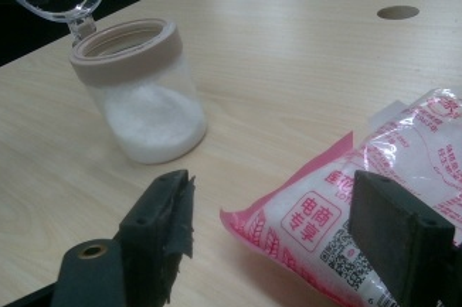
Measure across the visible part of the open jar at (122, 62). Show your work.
True span: about 7.5 cm
Edge pixels: (87, 87), (176, 24)
Span in the image = sqrt((176 - 87)^2 + (87 - 24)^2) = 109 px
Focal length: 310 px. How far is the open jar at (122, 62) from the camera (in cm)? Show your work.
Depth = focal length * true span / span in the image = 310 * 7.5 / 109 = 21.3 cm
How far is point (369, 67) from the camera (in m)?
0.306
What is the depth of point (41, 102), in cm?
38.3
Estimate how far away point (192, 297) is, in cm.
16.9
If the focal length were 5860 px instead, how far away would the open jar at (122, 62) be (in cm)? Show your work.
Depth = focal length * true span / span in the image = 5860 * 7.5 / 109 = 403.2 cm
